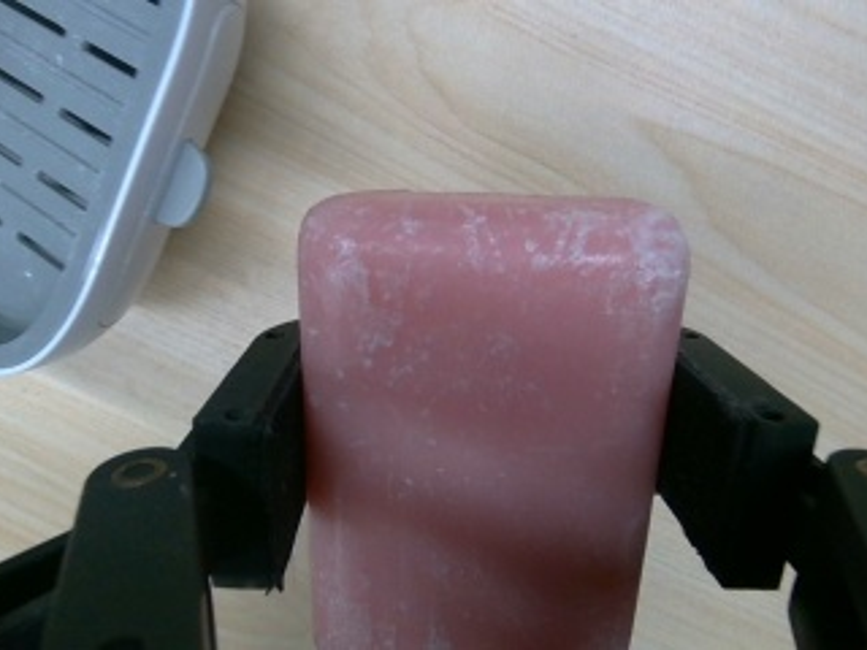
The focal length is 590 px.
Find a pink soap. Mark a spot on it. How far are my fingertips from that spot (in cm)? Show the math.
Where the fingertips would meet: at (470, 370), depth ≈ 11.2 cm
Pink soap: at (491, 304), depth ≈ 7.4 cm
Ahead = object depth - fingertip depth = 7.4 - 11.2 = -3.8 cm
Right of the fingertips ≈ 0.0 cm
Down from the fingertips ≈ -1.1 cm
Total distance = √(ahead² + right² + down²) = √((-3.8)² + 0.0² + (-1.1)²) = 4.0 cm
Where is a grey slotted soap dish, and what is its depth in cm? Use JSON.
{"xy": [36, 104], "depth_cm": 14.3}
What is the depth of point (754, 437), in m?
0.071
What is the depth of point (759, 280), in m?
0.172
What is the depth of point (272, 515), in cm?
7.4
